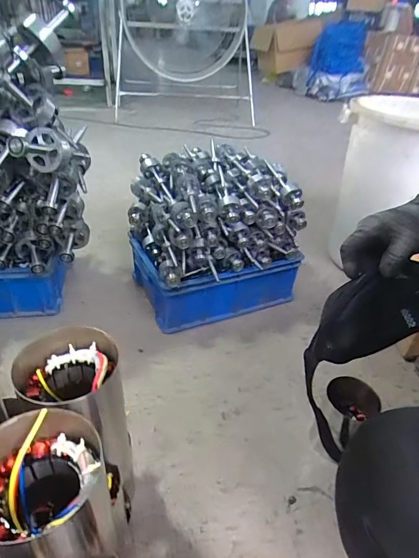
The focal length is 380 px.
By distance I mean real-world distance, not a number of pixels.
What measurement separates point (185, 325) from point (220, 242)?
0.226 m

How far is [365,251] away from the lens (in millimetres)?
487

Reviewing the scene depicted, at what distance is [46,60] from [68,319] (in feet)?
1.952

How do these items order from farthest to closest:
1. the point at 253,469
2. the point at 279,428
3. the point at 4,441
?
the point at 279,428, the point at 253,469, the point at 4,441

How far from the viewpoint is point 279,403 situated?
0.795 metres

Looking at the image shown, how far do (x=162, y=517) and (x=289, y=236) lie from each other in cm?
67.8

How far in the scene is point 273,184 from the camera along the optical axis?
93.3 cm

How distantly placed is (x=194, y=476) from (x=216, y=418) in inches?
4.96

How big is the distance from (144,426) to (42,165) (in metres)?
0.526

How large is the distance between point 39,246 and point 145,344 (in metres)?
0.335

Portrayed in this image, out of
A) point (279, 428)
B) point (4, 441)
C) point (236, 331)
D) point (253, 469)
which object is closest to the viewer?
point (4, 441)

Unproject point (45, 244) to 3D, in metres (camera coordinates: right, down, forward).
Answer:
(-0.376, -0.080, 0.869)

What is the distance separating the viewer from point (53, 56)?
68.4cm

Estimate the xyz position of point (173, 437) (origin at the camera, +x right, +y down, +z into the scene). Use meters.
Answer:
(-0.067, 0.295, 0.709)

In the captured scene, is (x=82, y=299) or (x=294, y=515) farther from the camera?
(x=82, y=299)

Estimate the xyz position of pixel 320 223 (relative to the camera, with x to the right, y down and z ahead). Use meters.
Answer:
(0.437, -0.217, 1.497)

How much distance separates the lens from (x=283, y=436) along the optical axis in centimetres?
73.4

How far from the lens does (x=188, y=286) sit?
87.9 centimetres

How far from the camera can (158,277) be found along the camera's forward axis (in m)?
0.886

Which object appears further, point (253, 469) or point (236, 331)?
point (236, 331)

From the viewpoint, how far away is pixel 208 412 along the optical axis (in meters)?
0.760

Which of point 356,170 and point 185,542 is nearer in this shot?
point 185,542

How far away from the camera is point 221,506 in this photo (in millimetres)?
613
